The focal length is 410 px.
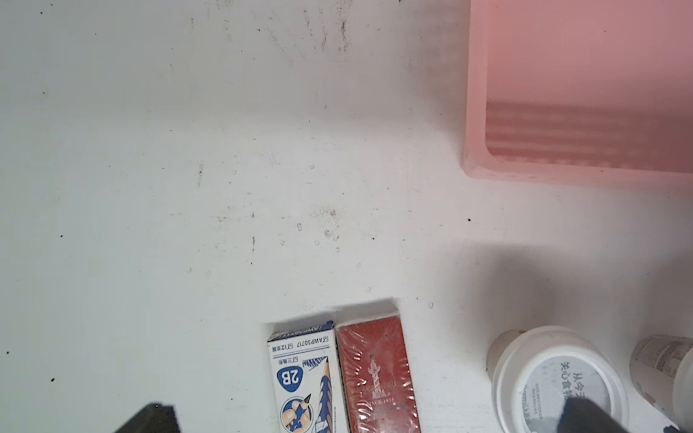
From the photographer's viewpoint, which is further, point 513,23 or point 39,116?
point 39,116

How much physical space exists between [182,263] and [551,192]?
285 mm

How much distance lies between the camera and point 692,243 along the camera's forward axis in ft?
0.943

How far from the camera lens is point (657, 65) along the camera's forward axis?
0.973ft

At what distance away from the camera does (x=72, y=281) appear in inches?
12.88

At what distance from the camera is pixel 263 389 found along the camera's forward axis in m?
0.309

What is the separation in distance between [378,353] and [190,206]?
0.577 ft

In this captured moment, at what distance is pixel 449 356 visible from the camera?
0.980 ft

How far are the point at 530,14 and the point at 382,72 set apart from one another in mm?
126

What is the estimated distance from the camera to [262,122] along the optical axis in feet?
1.057

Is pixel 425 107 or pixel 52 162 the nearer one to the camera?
pixel 425 107

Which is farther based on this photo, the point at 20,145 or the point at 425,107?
the point at 20,145

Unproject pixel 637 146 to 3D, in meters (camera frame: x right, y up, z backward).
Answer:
(0.222, 0.050, -0.294)

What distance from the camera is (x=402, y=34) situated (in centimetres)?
31.7

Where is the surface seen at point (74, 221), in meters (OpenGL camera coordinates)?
(-0.210, -0.003, -0.330)

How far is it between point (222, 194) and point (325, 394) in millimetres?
157

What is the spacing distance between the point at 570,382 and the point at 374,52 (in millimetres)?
251

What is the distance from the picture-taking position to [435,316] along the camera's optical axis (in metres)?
0.301

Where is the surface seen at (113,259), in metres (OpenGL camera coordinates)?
(-0.177, -0.030, -0.325)

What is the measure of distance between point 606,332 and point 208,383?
0.958 feet

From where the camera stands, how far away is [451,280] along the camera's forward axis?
30.2cm
